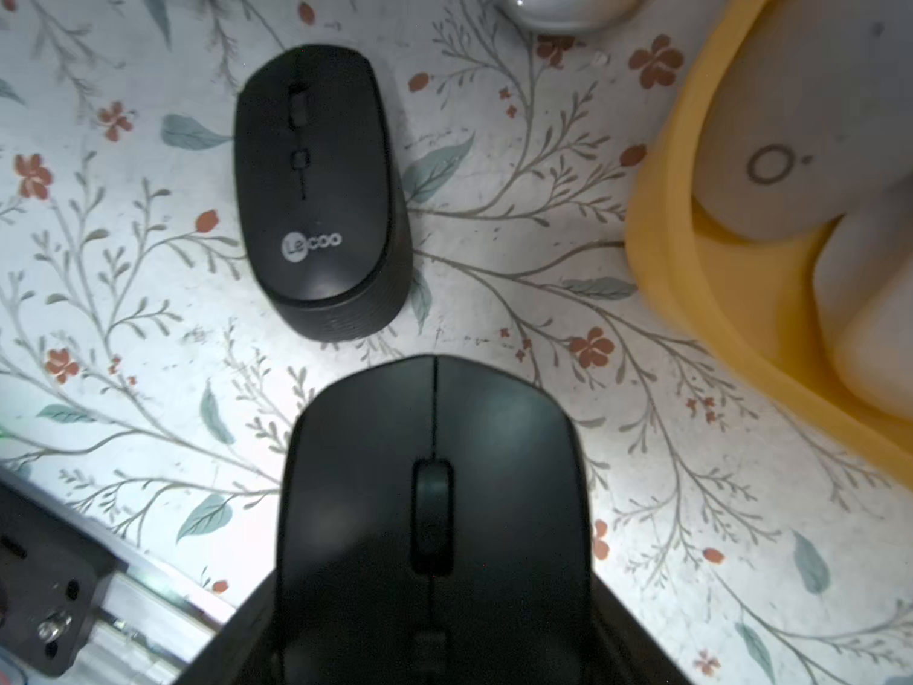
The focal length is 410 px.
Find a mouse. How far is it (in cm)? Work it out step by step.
Pixel: (432, 590)
Edge pixels: (278, 540), (590, 540)
Size in the image = 590 − 278 = 312 px
True size ≈ 5.6 cm
Depth = focal length × true size / size in the image = 410 × 5.6 / 312 = 7.4 cm
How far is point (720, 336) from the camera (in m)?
0.090
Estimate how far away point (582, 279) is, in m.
0.157
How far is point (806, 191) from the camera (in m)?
0.117
